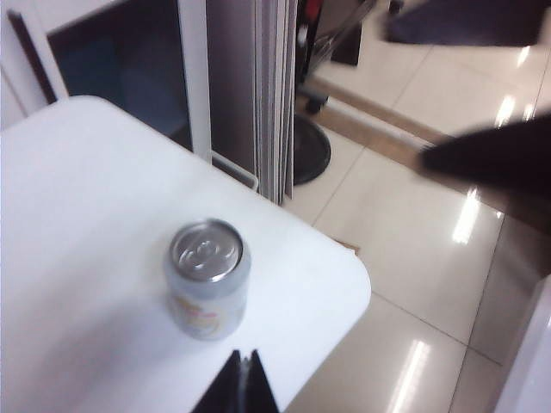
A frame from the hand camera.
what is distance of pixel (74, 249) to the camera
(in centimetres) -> 39.8
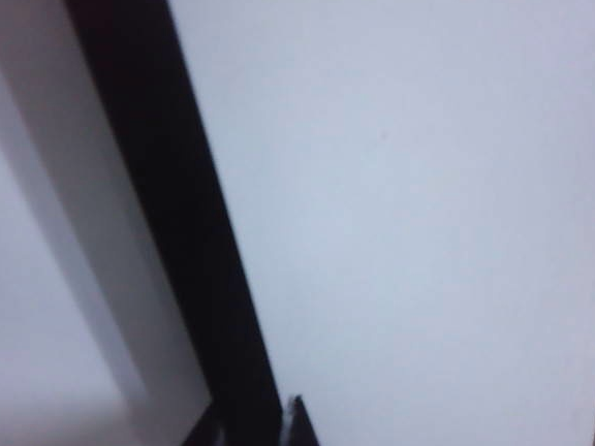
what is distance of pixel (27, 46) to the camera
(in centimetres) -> 8.1
